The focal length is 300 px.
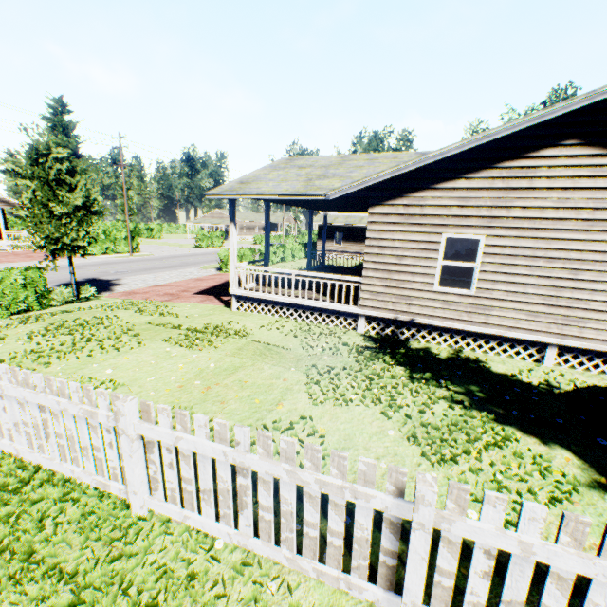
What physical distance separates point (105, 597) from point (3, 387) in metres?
2.48

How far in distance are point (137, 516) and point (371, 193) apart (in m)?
8.68

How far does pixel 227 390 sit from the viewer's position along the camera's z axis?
5152 millimetres

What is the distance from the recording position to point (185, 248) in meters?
44.2

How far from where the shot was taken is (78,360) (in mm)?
6242

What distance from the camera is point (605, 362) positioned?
842 cm

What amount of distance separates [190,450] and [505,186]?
29.0 feet

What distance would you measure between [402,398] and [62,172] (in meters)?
15.3

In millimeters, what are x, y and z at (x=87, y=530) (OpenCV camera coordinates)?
(-1943, 2045, 2732)

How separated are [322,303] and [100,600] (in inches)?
336

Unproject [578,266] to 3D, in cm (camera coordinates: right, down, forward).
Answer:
(662, -88, 732)

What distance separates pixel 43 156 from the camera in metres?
12.1

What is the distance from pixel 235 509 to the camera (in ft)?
9.54

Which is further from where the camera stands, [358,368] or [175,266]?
[175,266]

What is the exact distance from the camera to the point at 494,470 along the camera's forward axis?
11.3 feet

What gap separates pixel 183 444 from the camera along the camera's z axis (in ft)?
8.25

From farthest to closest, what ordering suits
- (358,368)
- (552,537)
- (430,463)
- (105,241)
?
1. (105,241)
2. (358,368)
3. (430,463)
4. (552,537)

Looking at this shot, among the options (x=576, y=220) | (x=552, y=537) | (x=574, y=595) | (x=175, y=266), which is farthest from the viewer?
(x=175, y=266)

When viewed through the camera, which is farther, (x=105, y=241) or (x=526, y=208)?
(x=105, y=241)

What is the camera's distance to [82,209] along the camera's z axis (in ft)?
42.2

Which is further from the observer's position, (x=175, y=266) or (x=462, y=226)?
(x=175, y=266)

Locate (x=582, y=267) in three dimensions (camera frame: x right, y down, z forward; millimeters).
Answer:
(6708, -854, 7289)

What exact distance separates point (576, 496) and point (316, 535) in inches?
117
